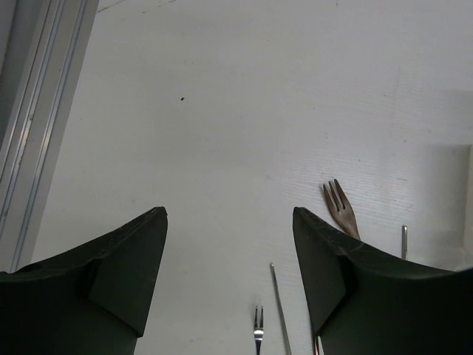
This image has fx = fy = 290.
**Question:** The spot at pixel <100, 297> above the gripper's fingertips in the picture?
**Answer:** no

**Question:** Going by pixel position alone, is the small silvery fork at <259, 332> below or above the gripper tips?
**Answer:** below

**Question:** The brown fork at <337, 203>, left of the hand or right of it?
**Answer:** right

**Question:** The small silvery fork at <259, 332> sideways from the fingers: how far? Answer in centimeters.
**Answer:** right 2.7 centimetres

